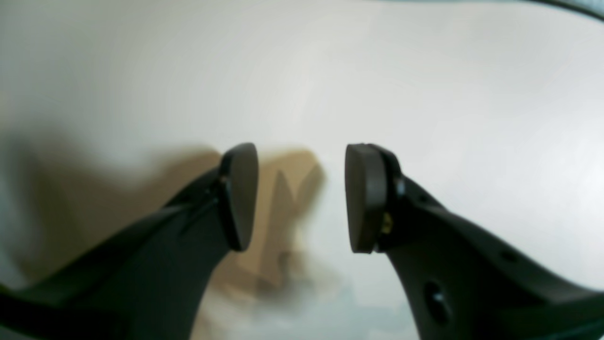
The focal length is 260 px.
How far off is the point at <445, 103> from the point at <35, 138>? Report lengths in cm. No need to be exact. Roughly 26 centimeters.
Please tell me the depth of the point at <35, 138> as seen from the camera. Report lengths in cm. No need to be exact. The point at <35, 138> sits about 17 centimeters away.
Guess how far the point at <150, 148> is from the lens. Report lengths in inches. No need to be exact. 6 inches or so.
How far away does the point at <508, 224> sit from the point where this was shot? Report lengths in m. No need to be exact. I'd estimate 0.13 meters.
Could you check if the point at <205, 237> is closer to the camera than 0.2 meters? Yes.
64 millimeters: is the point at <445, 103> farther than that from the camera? Yes.
